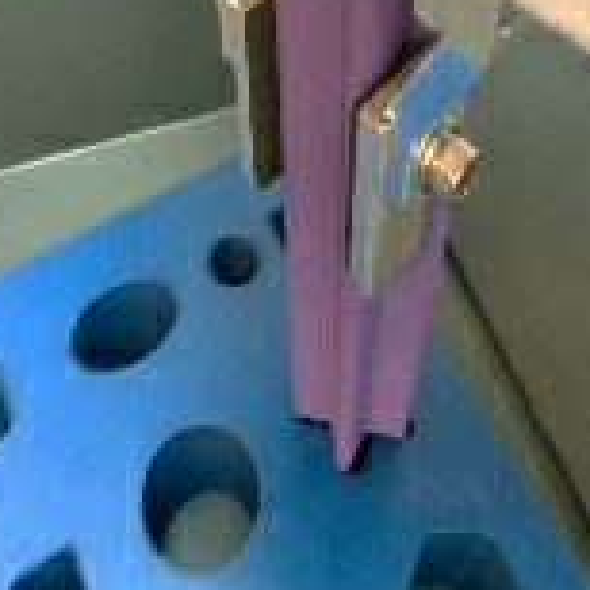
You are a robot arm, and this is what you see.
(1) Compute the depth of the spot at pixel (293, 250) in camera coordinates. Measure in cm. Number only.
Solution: 16.7
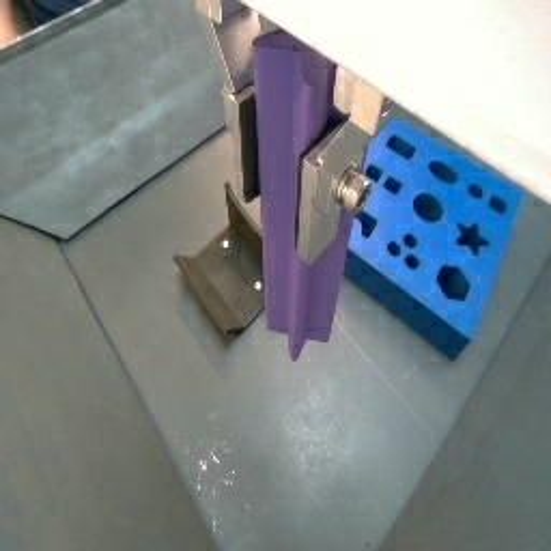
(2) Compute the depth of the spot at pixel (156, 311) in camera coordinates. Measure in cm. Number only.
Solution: 48.1
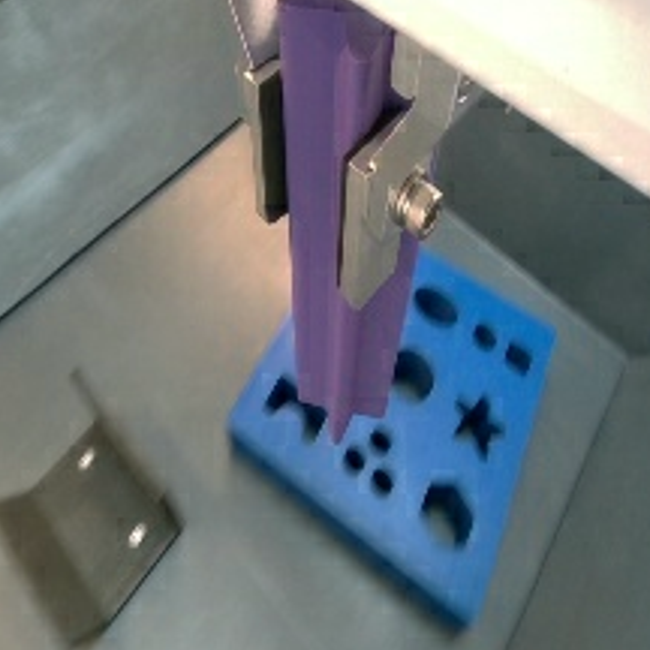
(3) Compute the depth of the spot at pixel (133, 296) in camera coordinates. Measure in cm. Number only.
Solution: 50.9
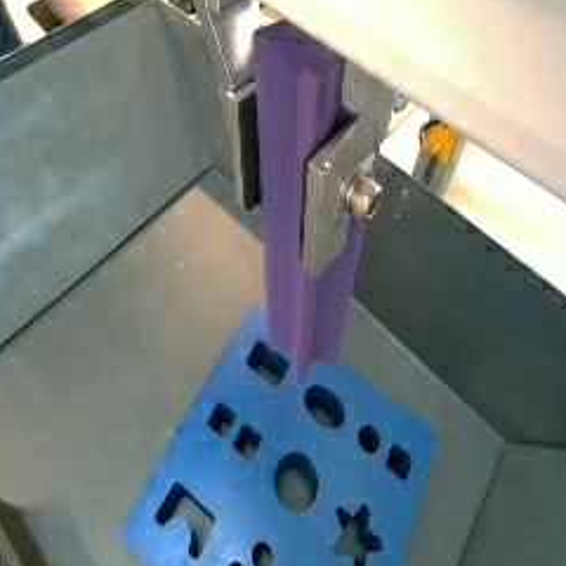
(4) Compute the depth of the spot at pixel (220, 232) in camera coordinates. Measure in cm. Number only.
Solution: 55.0
